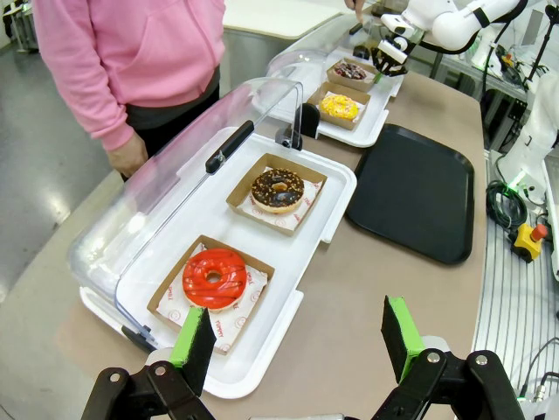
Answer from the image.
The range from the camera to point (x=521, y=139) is 782 millimetres.
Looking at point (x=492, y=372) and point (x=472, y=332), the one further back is point (x=472, y=332).
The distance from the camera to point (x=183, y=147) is 362 millimetres.
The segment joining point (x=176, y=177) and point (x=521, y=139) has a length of 1011 millimetres.
